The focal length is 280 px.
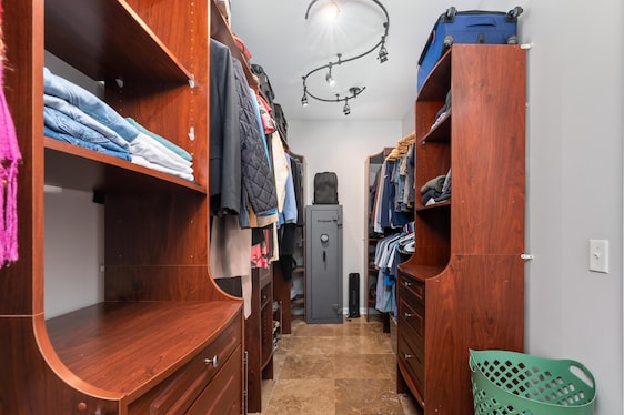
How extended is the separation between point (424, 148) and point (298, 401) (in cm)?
184

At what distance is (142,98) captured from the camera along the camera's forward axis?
101 centimetres

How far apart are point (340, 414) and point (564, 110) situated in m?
1.90

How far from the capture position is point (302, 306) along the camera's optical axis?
11.2 feet

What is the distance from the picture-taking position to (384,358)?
7.44 feet

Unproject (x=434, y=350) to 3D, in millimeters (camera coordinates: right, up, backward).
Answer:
(566, -655, -1213)

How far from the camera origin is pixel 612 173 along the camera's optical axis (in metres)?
0.86

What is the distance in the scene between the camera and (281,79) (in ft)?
8.80

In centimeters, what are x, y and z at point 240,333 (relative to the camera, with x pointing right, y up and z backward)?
(-25, -44, -97)

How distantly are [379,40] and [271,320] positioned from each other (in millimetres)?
2227

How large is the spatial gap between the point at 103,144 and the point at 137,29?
1.09 ft

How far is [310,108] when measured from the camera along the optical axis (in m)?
3.31

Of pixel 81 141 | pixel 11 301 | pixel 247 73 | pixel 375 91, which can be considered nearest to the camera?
pixel 11 301

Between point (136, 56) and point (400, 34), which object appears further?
point (400, 34)

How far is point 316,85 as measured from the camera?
2803 millimetres

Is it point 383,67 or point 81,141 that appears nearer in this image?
point 81,141

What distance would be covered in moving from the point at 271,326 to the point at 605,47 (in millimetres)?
2227

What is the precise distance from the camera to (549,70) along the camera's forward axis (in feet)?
3.70

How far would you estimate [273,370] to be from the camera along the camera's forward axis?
209cm

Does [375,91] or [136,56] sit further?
[375,91]

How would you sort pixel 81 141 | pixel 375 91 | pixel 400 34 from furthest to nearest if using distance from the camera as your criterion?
pixel 375 91 → pixel 400 34 → pixel 81 141

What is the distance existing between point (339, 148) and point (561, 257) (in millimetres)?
2861

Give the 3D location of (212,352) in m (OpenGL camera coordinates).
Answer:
(-0.25, -0.38, -0.72)
